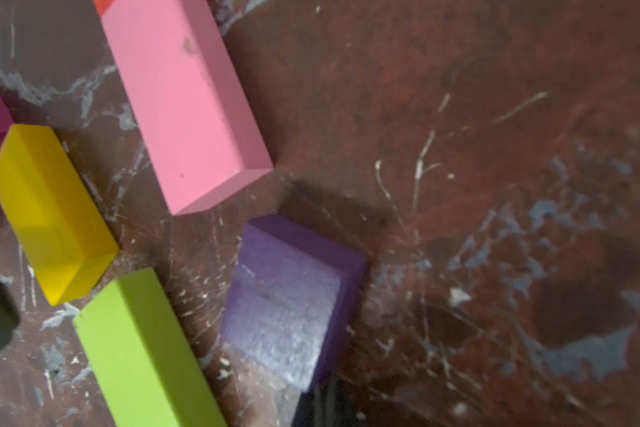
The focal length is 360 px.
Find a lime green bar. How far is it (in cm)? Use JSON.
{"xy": [168, 418], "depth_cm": 10.5}
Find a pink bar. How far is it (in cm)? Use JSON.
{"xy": [186, 94], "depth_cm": 9.3}
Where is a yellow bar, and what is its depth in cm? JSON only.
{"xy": [70, 246], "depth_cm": 12.1}
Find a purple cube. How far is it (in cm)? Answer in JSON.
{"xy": [292, 297], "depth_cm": 8.3}
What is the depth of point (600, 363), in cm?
7.1
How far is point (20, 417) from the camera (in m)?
0.173
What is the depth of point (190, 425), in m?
0.106
